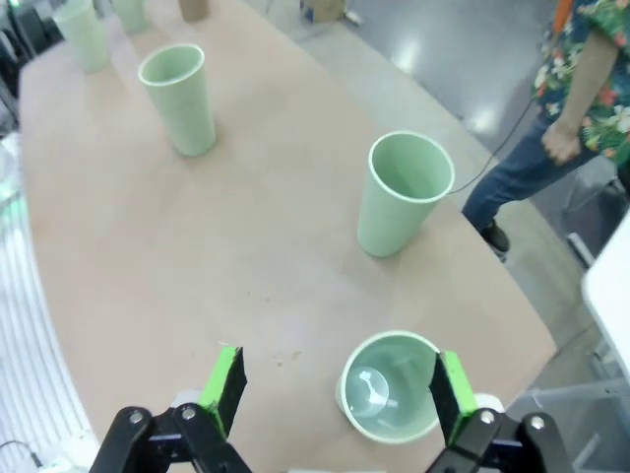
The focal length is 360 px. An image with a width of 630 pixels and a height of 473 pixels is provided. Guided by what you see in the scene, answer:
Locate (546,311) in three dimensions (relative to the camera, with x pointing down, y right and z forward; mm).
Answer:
(279, 1063, 1377)

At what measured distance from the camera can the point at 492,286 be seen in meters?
0.466

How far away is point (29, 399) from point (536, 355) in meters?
0.874

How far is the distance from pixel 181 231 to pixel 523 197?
3.484ft

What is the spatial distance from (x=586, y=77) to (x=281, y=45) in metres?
0.668

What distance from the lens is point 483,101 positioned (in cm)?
190.9

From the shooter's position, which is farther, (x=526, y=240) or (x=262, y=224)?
(x=526, y=240)

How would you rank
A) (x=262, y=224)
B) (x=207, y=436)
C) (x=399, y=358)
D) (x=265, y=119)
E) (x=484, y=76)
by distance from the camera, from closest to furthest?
1. (x=207, y=436)
2. (x=399, y=358)
3. (x=262, y=224)
4. (x=265, y=119)
5. (x=484, y=76)

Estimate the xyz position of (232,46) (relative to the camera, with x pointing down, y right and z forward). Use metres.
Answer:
(-0.425, -0.172, 0.641)

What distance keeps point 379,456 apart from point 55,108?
86.0 centimetres

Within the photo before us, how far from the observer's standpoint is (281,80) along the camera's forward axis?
60.3 cm

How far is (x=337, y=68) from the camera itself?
1.912m

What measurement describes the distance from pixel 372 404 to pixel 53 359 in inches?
22.27

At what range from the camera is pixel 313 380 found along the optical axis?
408 mm

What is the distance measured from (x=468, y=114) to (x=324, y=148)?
1690mm

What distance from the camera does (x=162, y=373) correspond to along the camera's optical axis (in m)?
0.398

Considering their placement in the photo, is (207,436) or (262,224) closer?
(207,436)

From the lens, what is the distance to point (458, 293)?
0.460m

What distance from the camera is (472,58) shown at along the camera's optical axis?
6.850ft

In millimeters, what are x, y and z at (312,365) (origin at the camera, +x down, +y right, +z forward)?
(138, -4, 415)

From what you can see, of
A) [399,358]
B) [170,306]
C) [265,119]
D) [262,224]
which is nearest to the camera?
[399,358]

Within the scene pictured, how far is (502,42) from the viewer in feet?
7.375

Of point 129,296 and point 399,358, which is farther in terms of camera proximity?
point 129,296
